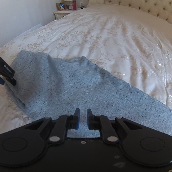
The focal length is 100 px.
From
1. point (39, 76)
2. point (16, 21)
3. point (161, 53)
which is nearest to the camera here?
point (39, 76)

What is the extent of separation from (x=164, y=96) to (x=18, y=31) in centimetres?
164.2

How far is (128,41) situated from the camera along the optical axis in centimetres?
41.3

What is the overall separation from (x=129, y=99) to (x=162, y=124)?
115 millimetres

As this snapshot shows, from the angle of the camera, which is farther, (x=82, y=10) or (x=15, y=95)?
(x=82, y=10)

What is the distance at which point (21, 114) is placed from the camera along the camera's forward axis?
198mm

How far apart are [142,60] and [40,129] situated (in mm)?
377

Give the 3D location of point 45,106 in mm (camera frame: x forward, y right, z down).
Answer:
(213, -93, 47)

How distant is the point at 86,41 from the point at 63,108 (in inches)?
12.12

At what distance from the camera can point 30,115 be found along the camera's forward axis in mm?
197

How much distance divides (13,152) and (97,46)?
393 millimetres

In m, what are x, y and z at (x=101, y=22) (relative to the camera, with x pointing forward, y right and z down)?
(0.594, 0.113, -0.452)

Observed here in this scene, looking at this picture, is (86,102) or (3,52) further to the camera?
(3,52)

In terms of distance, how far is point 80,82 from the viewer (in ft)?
0.821

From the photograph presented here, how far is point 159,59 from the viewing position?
332mm

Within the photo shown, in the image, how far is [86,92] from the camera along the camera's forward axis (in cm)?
23.5

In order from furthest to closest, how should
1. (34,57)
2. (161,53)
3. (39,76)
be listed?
(161,53)
(34,57)
(39,76)

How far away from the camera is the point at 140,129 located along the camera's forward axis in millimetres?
61

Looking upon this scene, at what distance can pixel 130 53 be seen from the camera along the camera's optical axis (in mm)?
341

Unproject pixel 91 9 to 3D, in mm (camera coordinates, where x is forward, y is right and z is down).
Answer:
(953, 77, -935)

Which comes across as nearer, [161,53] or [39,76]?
[39,76]

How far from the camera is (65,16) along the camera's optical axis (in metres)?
0.775

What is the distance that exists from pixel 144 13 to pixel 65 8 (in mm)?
1362
